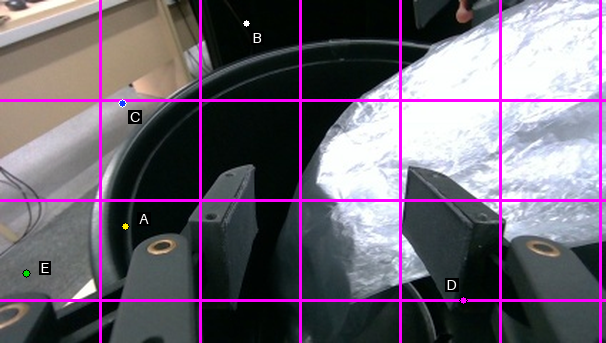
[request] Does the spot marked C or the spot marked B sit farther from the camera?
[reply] the spot marked C
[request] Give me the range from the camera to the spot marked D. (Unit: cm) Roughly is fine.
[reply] 8 cm
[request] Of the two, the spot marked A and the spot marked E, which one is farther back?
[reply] the spot marked E
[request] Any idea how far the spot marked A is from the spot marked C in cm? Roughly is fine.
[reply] 239 cm
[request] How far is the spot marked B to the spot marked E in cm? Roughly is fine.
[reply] 143 cm
